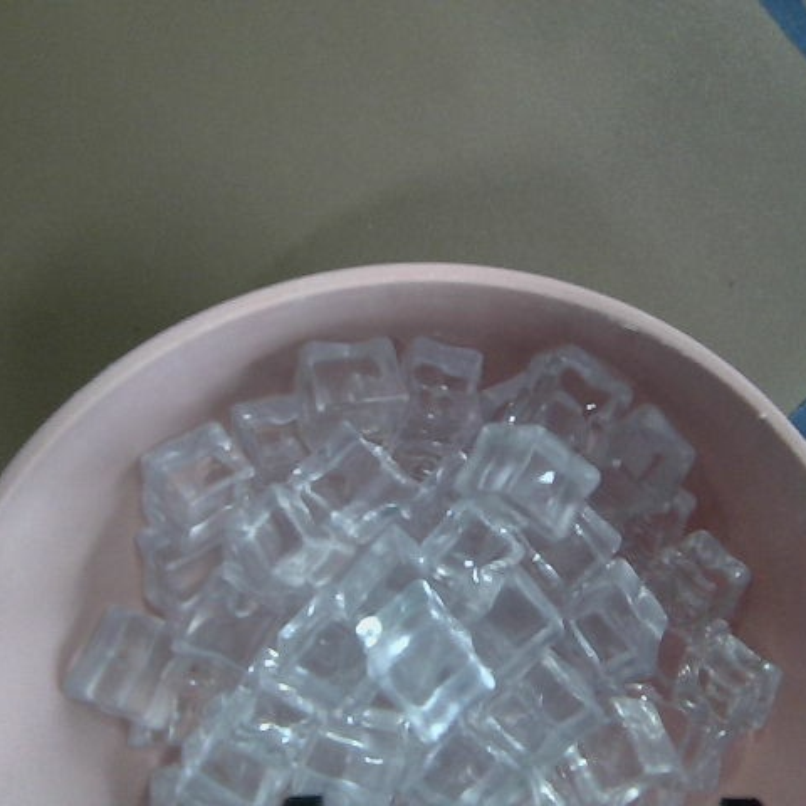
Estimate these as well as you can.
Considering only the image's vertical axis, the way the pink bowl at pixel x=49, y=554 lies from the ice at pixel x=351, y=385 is down.
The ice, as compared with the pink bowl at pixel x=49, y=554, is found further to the right in the image.
